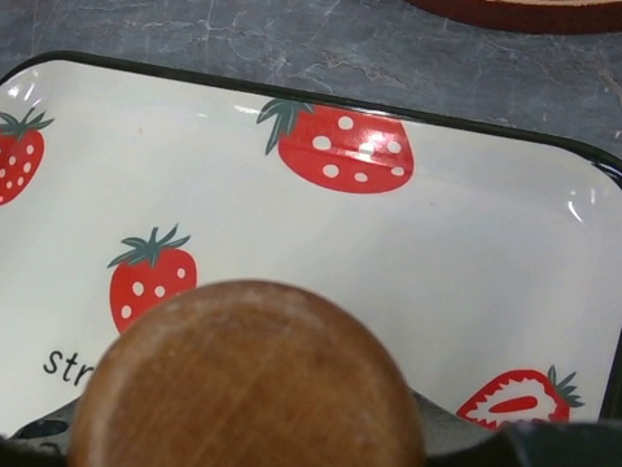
Measured from the camera, the spot at pixel <20, 31> is 372 millimetres away.
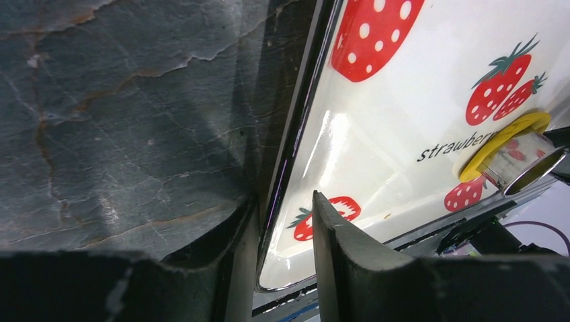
Measured from the camera, the spot at pixel <97, 176> is 98 millimetres away.
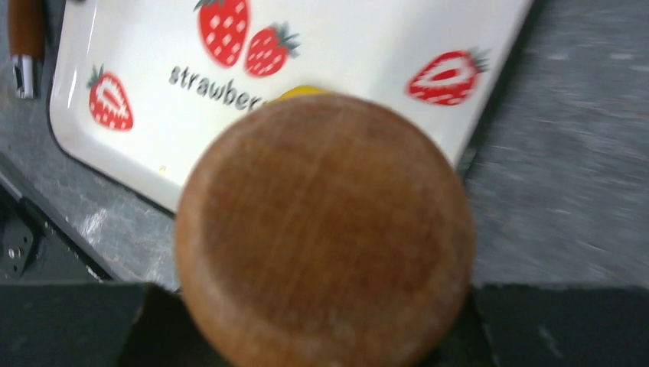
Measured from the camera, the spot at pixel <369, 27> is 211 millimetres away.
